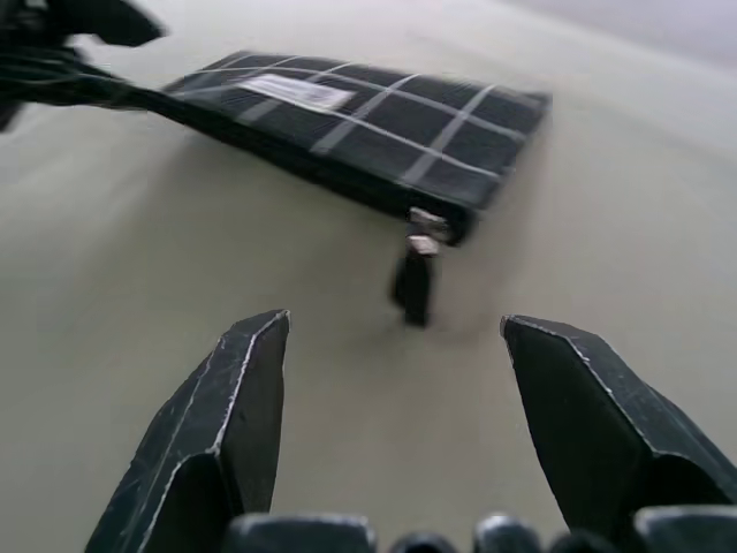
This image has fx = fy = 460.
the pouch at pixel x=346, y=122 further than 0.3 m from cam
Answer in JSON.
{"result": false}
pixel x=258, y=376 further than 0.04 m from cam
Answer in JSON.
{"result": true}
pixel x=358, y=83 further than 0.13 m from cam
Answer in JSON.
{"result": true}
